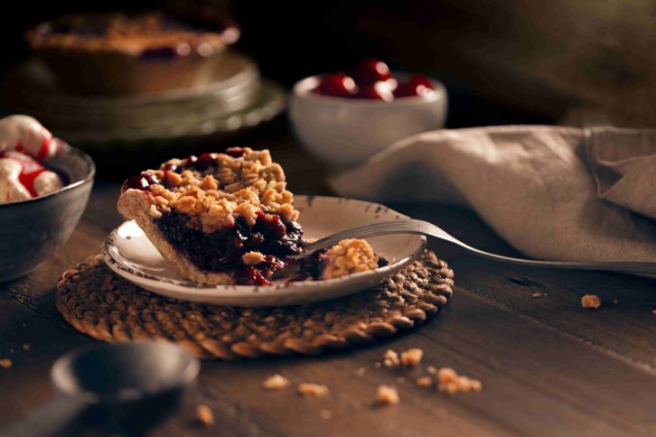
Measured from the camera, the farther of the slice of pie at <218, 216> and the pie dish at <132, 51> is the pie dish.
At its longest, the woven rattan trivet at <247, 325> measures roughly 19.3 cm.
Given the pastry crumb on table at <455, 382> and the bowl of cherries at <363, 111>, the farther one from the lens is the bowl of cherries.
The slice of pie at <218, 216> has a width of 9.7 cm.
Physically, the pie dish at <132, 51> is about 16.0 cm in length.
At full length, the pastry crumb on table at <455, 382> measures close to 2.1 cm.
The camera depth at the woven rattan trivet at <247, 325> is 66.4 cm.
